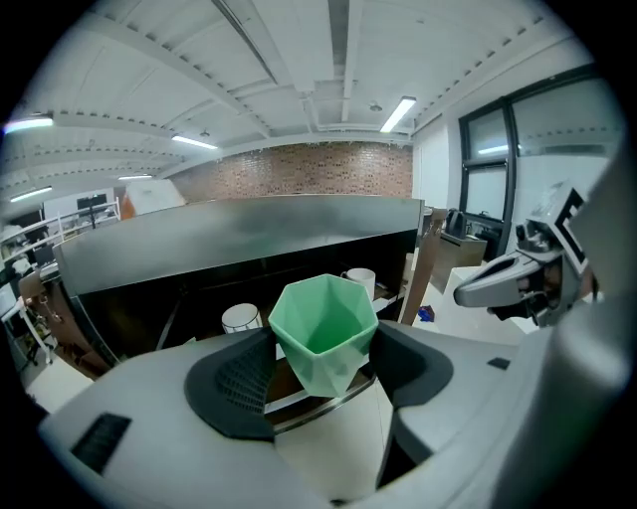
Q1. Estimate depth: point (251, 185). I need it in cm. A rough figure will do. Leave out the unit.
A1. 331

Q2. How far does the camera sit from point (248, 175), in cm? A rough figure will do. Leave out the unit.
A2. 323

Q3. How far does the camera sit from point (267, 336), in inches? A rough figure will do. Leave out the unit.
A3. 3

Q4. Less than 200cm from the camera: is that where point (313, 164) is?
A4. no

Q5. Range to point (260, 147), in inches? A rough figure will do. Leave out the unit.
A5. 118

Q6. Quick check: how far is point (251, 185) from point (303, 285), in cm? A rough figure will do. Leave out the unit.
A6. 399

